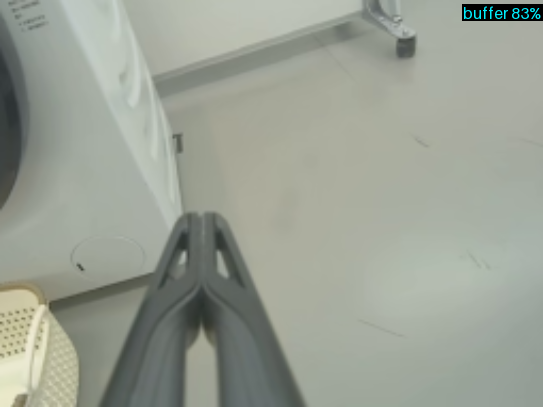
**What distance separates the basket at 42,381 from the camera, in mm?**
407mm

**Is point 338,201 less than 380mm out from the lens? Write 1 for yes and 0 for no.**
0

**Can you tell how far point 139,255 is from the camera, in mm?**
588mm

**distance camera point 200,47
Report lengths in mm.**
1052mm

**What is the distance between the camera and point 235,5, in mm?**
1018mm

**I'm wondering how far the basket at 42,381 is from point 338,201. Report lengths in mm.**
523mm

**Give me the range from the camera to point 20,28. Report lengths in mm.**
359mm

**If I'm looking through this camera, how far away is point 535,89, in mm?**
861mm

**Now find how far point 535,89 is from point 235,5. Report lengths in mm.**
647mm

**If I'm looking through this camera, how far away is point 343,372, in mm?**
510mm

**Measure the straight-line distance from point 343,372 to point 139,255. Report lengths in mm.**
317mm

